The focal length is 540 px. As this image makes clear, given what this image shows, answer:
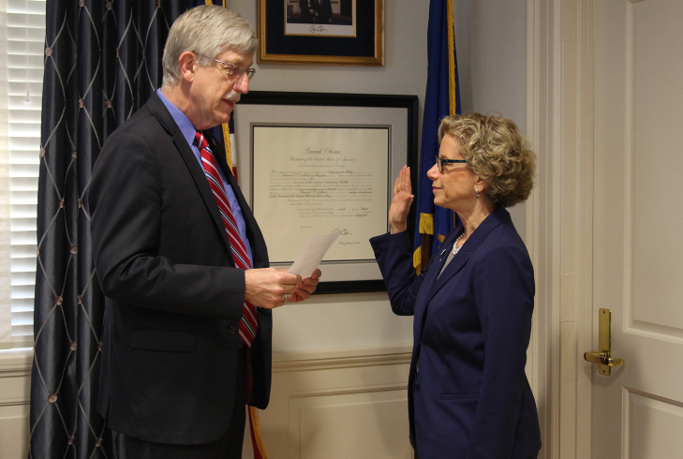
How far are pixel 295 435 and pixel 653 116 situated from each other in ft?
6.15

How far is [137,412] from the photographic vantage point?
1.30 meters

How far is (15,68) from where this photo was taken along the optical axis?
210 centimetres

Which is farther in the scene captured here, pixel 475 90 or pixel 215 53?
pixel 475 90

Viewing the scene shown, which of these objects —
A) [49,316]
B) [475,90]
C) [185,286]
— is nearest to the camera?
[185,286]

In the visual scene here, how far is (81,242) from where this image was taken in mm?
2049

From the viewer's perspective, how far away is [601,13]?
6.24 ft

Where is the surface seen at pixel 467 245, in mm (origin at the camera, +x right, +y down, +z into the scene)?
(354, 46, 1497)

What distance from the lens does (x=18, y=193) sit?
2.12 metres

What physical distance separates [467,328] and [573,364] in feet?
2.52

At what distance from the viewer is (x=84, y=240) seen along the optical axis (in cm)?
204

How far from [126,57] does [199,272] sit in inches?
47.5

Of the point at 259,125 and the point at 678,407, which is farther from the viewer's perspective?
the point at 259,125

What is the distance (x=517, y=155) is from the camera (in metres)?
1.54

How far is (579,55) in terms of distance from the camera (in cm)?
190

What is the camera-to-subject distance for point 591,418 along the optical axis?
78.1 inches

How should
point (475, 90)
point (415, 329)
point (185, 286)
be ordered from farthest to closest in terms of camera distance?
point (475, 90) > point (415, 329) > point (185, 286)

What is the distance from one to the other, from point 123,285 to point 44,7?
151cm

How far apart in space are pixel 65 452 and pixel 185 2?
1.82 m

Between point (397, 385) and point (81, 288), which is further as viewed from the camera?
point (397, 385)

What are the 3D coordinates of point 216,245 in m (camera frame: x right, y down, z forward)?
(-0.32, 0.04, 1.38)

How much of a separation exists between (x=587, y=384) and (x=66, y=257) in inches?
79.4

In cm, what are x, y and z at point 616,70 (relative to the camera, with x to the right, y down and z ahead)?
(96, -55, 186)
